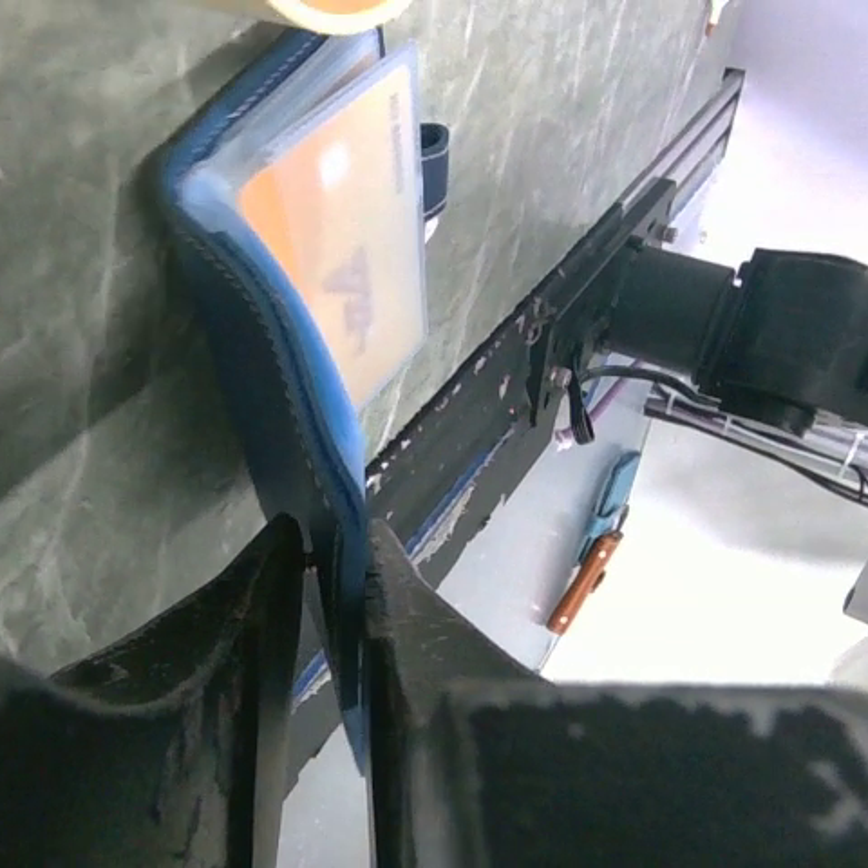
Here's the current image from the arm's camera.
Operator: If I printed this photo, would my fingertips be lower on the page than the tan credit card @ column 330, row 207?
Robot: Yes.
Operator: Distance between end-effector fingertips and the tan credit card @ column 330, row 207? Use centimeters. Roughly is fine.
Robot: 7cm.
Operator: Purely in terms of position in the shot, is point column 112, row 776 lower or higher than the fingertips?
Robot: Lower.
